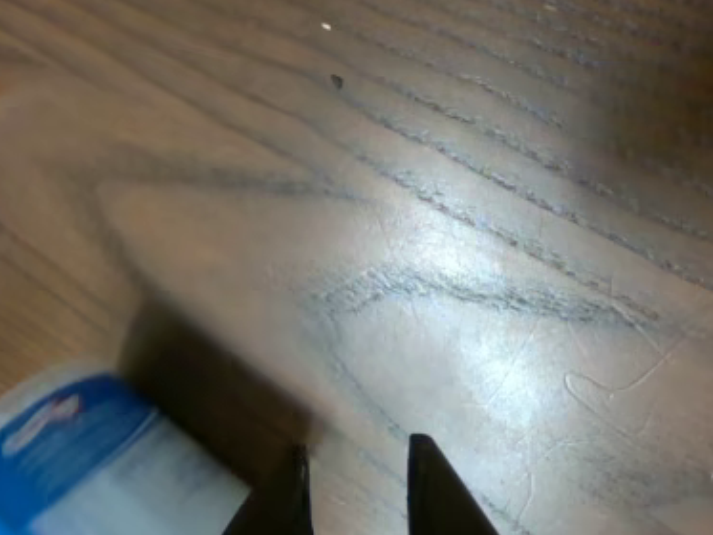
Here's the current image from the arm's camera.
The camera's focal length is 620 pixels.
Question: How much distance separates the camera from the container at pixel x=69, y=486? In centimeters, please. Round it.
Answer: 19

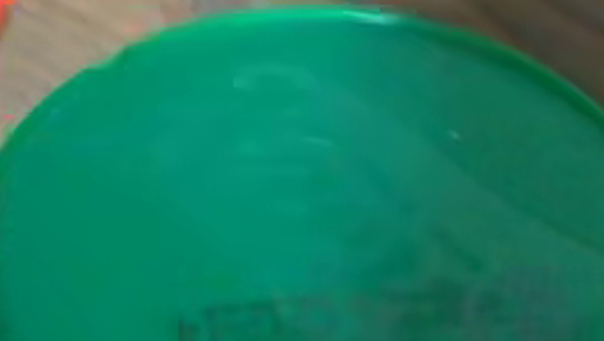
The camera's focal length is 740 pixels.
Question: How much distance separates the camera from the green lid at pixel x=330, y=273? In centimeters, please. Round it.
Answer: 7

